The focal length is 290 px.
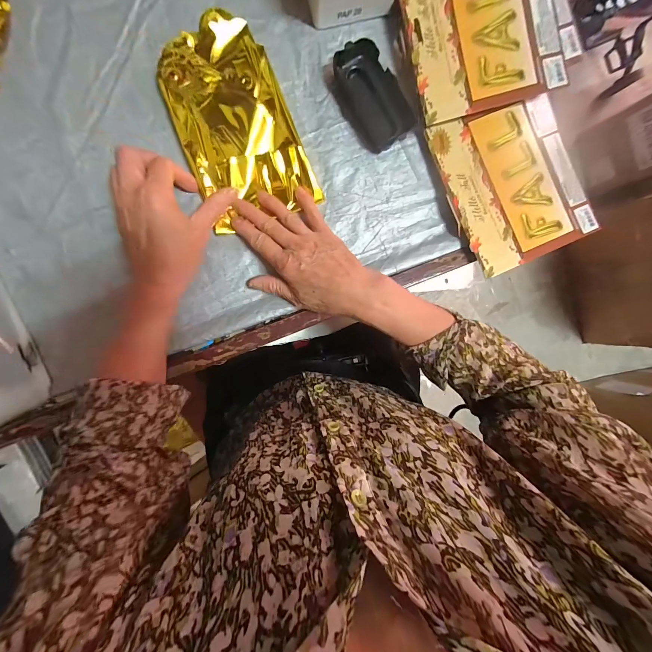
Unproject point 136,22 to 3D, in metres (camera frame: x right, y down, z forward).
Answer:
(-0.207, -0.332, 0.313)

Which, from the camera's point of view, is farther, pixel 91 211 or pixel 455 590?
pixel 91 211

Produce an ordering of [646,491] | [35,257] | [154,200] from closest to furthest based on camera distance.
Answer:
[646,491] → [154,200] → [35,257]

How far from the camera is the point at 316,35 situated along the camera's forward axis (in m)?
0.331

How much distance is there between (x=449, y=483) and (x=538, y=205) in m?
0.342

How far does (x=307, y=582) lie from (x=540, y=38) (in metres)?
0.553

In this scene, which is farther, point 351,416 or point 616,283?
point 616,283

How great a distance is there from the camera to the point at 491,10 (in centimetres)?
31.7

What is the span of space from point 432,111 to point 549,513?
0.390m

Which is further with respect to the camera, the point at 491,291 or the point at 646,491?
the point at 491,291

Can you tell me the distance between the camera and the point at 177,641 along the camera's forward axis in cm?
15.8

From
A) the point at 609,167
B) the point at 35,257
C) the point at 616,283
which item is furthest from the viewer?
the point at 609,167

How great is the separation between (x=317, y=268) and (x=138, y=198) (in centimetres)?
17.5

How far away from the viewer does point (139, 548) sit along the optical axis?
9.28 inches

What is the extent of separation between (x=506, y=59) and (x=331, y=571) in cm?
50.8

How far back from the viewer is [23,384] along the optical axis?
0.306 m

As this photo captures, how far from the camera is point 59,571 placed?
18.6 centimetres

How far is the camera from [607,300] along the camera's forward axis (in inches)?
40.31

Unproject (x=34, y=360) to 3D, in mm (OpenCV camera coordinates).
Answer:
(-318, 38, 313)

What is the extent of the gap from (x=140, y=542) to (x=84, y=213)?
0.338 meters

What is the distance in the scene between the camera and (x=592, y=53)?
1139mm

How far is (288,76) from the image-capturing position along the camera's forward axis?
33.2 centimetres

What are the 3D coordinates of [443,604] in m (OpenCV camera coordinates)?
(0.063, 0.150, 0.154)
